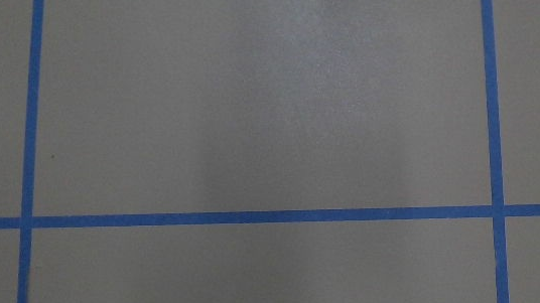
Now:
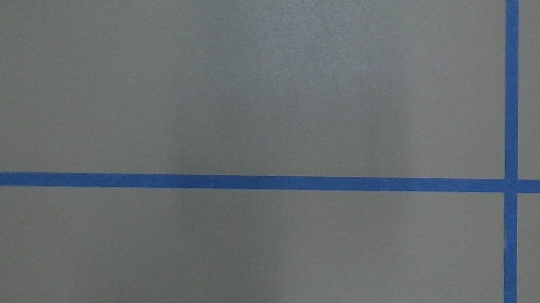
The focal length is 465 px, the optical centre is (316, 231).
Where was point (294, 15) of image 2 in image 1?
[303, 75]
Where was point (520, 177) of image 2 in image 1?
[506, 203]
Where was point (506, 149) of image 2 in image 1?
[492, 179]
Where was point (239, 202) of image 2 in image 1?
[260, 234]
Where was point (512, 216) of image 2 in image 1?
[501, 238]
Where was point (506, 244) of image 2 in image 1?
[497, 262]
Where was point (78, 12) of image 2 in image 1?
[122, 81]
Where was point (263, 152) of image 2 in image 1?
[280, 191]
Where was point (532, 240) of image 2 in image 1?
[520, 258]
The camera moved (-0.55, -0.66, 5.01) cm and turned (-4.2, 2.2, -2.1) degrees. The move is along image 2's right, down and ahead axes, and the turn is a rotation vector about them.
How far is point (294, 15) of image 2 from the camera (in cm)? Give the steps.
In image 1: (303, 75)
Lens distortion: small
Corrected for the turn = (303, 75) rotated by (4.2, -2.2, 2.1) degrees = (291, 35)
Parallax in y = 35 - 15 = 20 px
Pixels from centre = 35 - 231 = -196 px
Depth = (focal length * move down - pixels from centre * move ahead) / parallax = (465 * (-0.66) - (-196) * 5.01) / 20 = (-306.9 - (-981.96)) / 20 = 675.06 / 20 = 33.8 cm
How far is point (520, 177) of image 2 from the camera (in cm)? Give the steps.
In image 1: (506, 203)
Lens distortion: small
Corrected for the turn = (506, 203) rotated by (4.2, -2.2, 2.1) degrees = (488, 176)
Parallax in x = 488 - 520 = -32 px
Pixels from centre = 488 - 316 = 172 px
Depth = (focal length * move right - pixels from centre * move ahead) / parallax = (465 * (-0.55) - 172 * 5.01) / (-32) = (-255.75 - 861.72) / (-32) = -1117.47 / (-32) = 34.9 cm
